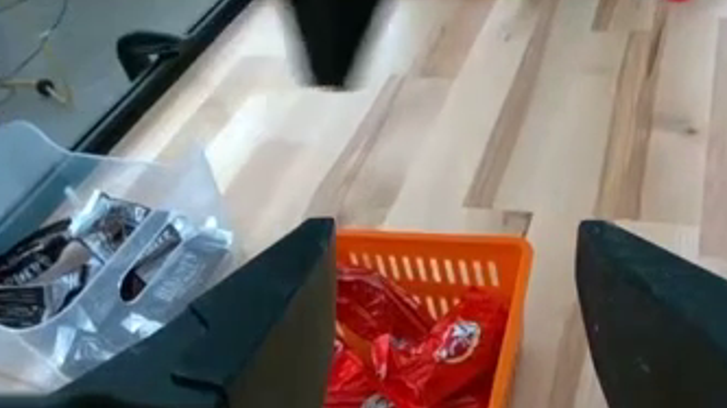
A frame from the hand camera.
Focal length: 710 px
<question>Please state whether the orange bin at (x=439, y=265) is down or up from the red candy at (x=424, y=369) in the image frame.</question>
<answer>up</answer>
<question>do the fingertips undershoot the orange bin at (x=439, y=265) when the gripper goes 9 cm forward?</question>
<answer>yes</answer>
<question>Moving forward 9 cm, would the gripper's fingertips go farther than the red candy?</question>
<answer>no</answer>
